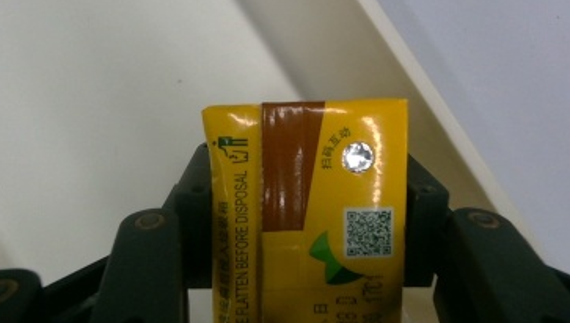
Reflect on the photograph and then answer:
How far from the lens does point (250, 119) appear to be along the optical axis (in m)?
0.074

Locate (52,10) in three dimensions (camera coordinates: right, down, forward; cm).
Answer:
(-12.1, -7.9, 17.2)

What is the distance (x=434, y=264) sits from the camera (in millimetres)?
81

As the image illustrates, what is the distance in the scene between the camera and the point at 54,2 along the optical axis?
0.564 feet

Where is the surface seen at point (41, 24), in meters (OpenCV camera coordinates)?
(-0.127, -0.072, 0.172)

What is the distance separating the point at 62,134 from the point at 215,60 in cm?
8.8

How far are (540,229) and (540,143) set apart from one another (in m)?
0.045

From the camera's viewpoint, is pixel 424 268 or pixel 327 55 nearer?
pixel 424 268

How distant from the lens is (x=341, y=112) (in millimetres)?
74

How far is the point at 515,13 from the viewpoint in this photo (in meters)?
0.178

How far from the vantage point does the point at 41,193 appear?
6.76 inches

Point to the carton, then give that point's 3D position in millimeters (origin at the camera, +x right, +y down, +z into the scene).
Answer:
(306, 225), at (5, 14, 75)

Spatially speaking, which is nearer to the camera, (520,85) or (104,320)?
(104,320)

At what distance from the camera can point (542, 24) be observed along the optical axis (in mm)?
179

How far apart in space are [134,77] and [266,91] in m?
0.068

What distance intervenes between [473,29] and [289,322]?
0.175 m

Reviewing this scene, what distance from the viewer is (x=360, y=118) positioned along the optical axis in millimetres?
74
